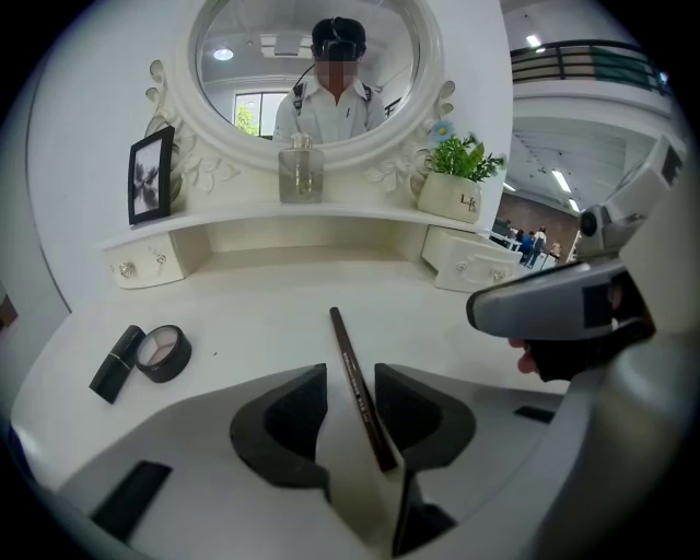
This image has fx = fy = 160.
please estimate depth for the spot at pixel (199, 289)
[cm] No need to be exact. 18 cm
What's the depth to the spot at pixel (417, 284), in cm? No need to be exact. 23 cm
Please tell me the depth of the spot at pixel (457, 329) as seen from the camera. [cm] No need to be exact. 16 cm
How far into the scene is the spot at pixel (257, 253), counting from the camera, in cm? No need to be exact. 28 cm
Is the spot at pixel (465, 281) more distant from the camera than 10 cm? yes
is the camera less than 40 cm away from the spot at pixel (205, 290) yes
